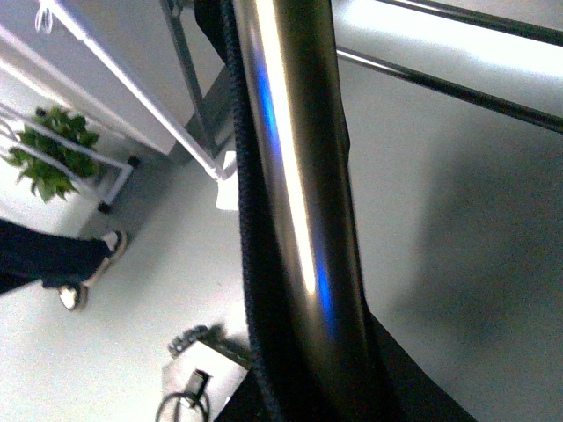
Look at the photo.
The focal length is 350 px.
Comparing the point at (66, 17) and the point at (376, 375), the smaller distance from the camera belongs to the point at (376, 375).
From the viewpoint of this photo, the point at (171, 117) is 105cm away.
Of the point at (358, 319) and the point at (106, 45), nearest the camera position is the point at (358, 319).
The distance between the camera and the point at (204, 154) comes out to 122cm.
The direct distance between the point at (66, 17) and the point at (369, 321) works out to 91cm.
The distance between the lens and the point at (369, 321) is 8cm.
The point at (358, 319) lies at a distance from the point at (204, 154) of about 121cm.
